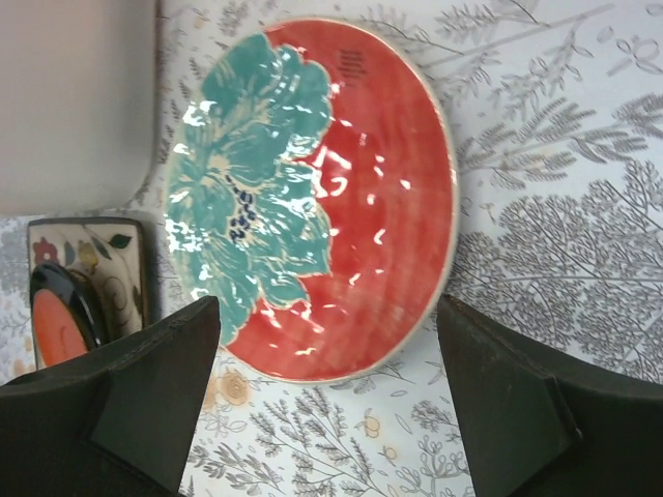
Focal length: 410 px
### How far am I from the teal-and-red plate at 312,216, measured at the fingertips in mm? Number only.
113

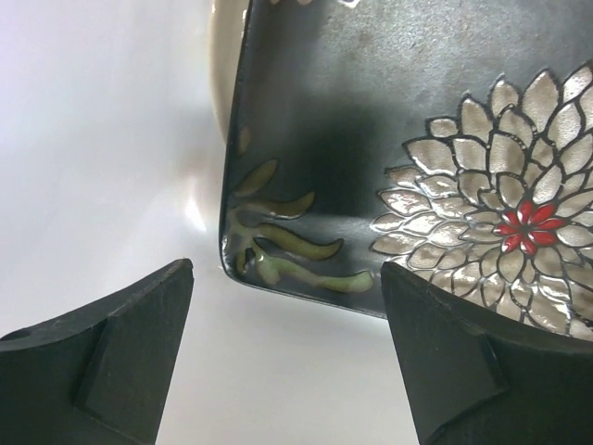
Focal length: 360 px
### How far am I from the plate at 412,133, measured at the fingertips in mm? Number only.
79

